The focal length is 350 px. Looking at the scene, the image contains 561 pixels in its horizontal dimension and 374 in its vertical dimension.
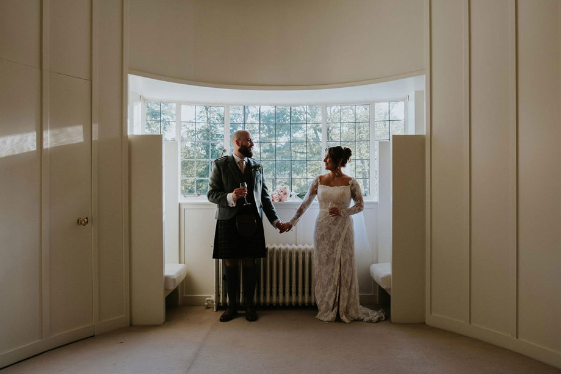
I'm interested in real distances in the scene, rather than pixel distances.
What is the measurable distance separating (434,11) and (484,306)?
2643 millimetres

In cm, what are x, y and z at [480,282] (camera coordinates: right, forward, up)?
(166, 291, -80)

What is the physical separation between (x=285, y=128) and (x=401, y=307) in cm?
247

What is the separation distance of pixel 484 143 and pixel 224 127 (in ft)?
9.39

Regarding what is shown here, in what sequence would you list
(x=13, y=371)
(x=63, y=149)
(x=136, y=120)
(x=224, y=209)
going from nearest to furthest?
(x=13, y=371), (x=63, y=149), (x=224, y=209), (x=136, y=120)

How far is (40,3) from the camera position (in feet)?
8.89

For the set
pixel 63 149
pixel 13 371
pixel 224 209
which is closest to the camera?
pixel 13 371

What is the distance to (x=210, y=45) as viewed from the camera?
3.82 m

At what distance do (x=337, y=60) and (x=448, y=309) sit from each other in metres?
2.75

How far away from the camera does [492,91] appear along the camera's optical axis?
2818 millimetres

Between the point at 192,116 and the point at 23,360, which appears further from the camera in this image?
the point at 192,116

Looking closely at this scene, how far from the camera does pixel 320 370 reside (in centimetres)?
242

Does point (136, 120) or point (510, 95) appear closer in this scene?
point (510, 95)

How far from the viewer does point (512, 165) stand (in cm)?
267

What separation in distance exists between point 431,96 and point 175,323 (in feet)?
10.7

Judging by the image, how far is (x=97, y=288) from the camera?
10.1 feet

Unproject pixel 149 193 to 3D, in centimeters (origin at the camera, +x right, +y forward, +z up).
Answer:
(-125, 333, -6)

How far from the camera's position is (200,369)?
8.00 ft

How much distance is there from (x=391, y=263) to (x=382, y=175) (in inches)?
40.0

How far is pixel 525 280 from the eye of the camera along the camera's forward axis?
261 cm

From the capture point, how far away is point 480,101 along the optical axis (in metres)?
2.90

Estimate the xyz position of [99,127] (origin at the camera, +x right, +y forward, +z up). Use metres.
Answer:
(-1.60, 3.10, 0.52)

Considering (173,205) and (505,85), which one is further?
(173,205)
